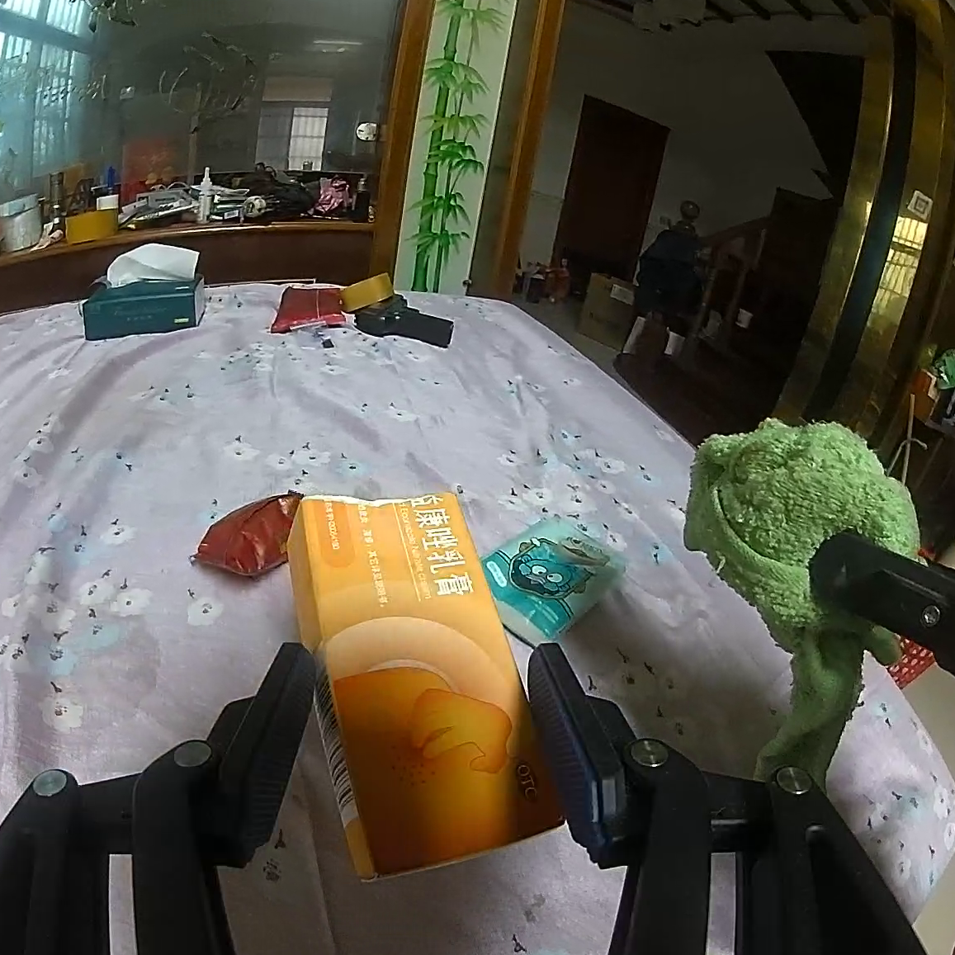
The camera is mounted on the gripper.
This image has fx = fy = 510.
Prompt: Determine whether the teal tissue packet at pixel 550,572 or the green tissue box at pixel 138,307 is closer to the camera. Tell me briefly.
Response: The teal tissue packet, I think.

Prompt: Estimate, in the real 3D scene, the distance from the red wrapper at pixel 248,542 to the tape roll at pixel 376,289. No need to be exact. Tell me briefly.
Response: ~481 millimeters

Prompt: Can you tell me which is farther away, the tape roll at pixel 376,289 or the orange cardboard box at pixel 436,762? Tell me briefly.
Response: The farther one is the tape roll.

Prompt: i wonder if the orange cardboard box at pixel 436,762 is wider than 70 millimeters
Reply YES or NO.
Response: NO

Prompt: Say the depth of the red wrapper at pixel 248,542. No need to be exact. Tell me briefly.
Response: Somewhere near 227 millimeters.

